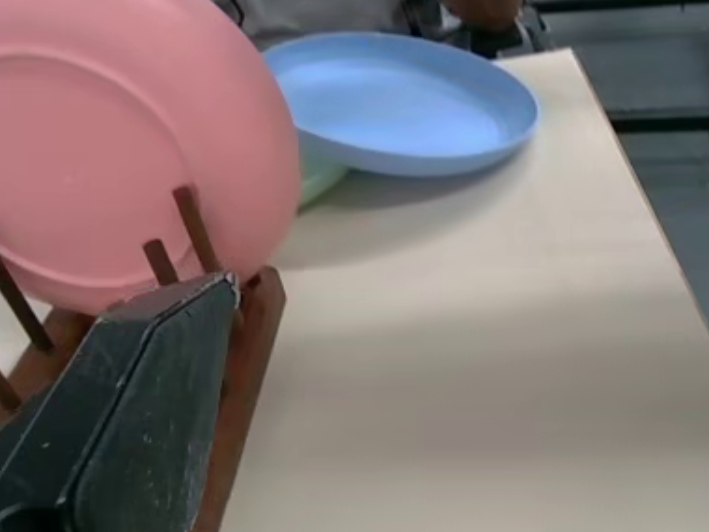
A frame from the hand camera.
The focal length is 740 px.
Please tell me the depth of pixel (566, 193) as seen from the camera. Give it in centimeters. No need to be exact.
45 cm.
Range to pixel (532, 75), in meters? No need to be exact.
0.59 m.
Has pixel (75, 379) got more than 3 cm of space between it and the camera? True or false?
True.
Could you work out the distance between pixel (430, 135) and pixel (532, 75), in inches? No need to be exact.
5 in.
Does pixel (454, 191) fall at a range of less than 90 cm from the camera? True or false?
True.
